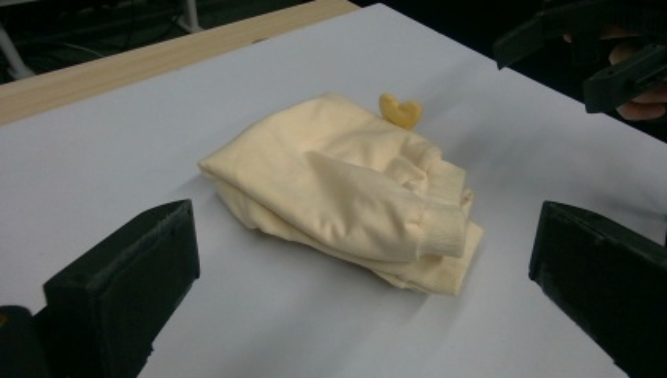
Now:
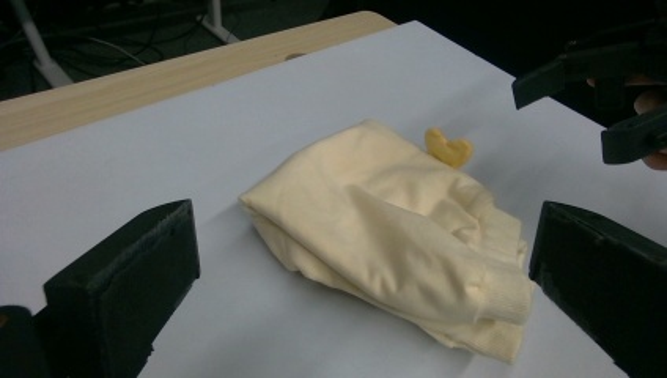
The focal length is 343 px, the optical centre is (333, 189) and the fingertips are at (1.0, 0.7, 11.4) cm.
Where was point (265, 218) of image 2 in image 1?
[223, 180]
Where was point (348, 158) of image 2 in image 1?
[306, 127]
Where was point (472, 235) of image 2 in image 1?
[419, 184]
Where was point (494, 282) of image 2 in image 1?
[432, 219]
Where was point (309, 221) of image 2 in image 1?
[265, 180]
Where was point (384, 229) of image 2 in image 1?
[335, 183]
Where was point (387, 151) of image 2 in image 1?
[344, 119]
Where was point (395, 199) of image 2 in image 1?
[351, 159]
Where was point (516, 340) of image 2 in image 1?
[460, 274]
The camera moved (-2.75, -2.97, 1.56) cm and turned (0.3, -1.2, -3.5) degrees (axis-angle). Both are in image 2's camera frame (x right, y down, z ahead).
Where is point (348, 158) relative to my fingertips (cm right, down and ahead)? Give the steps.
Same point in image 1: (306, 127)
Lens distortion: small
Corrected for the turn = (306, 127) rotated by (-0.3, 1.2, 3.5) degrees = (317, 128)
Shift in x = 317 - 348 = -31 px
Pixels from centre = 317 - 333 = -16 px
Depth = (focal length · move right - pixels from centre · move ahead) / shift = (343 · (-2.75) - (-16) · 1.56) / (-31) = (-943.25 - (-24.96)) / (-31) = -918.29 / (-31) = 29.6 cm
Right of the camera = (x - centre x) · depth / focal length = (348 - 333) · 29.6 / 343 = 1.3 cm
Down from the camera = (y - centre y) · depth / focal length = (158 - 189) · 29.6 / 343 = -2.7 cm
From the fingertips = (right, down, depth) - fingertips = (1.3, -2.7, 29.6) - (1.0, 0.7, 11.4) = (0.3, -3.4, 18.2) cm
Would the fingertips close on that exact spot? no
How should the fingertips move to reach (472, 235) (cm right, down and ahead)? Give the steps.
Same point in image 1: (419, 184)
Lens distortion: small
Corrected for the turn = (419, 184) rotated by (-0.3, 1.2, 3.5) degrees = (427, 191)
Shift in x = 427 - 472 = -45 px
Pixels from centre = 427 - 333 = 94 px
Depth = (focal length · move right - pixels from centre · move ahead) / shift = (343 · (-2.75) - 94 · 1.56) / (-45) = (-943.25 - 146.64) / (-45) = -1089.89 / (-45) = 24.2 cm
Right of the camera = (x - centre x) · depth / focal length = (472 - 333) · 24.2 / 343 = 9.8 cm
Down from the camera = (y - centre y) · depth / focal length = (235 - 189) · 24.2 / 343 = 3.2 cm
From the fingertips = (right, down, depth) - fingertips = (9.8, 3.2, 24.2) - (1.0, 0.7, 11.4) = (8.8, 2.5, 12.8) cm
Would the fingertips close on that exact spot? no
